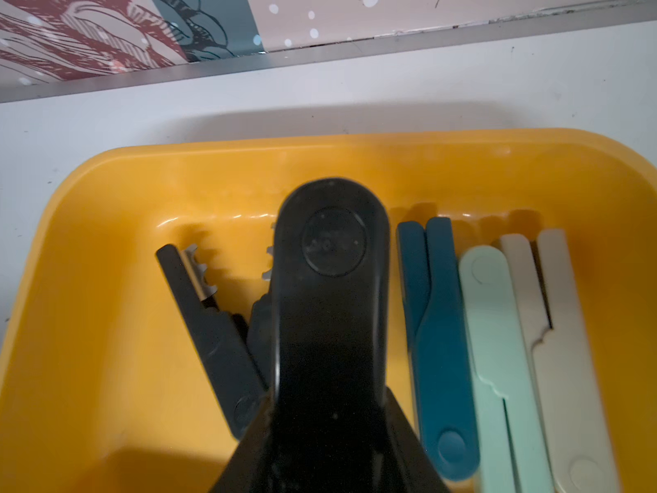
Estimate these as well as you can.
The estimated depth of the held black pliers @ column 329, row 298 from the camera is 7.2 centimetres.
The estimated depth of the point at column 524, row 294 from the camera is 17.1 centimetres.
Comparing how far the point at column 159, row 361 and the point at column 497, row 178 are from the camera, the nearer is the point at column 497, row 178.
